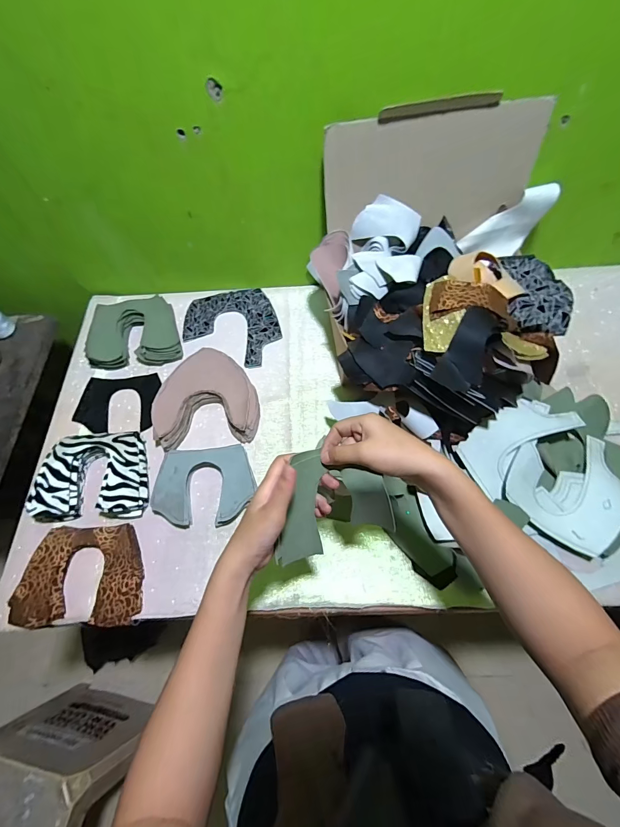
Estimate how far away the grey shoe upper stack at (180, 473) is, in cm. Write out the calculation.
Edge pixels: (153, 487), (256, 487)
True size: about 16.1 cm
Size in the image = 256 - 153 = 103 px
Focal length: about 360 px
Distance = focal length * true size / size in the image = 360 * 16.1 / 103 = 56.3 cm
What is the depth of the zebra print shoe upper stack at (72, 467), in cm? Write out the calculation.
Edge pixels: (32, 480), (149, 480)
True size: about 18.7 cm
Size in the image = 149 - 32 = 117 px
Distance = focal length * true size / size in the image = 360 * 18.7 / 117 = 57.5 cm
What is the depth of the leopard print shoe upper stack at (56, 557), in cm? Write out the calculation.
Edge pixels: (8, 601), (142, 601)
True size: about 19.5 cm
Size in the image = 142 - 8 = 134 px
Distance = focal length * true size / size in the image = 360 * 19.5 / 134 = 52.4 cm
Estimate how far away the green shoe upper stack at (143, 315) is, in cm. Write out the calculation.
Edge pixels: (84, 344), (181, 344)
True size: about 18.7 cm
Size in the image = 181 - 84 = 97 px
Distance = focal length * true size / size in the image = 360 * 18.7 / 97 = 69.4 cm
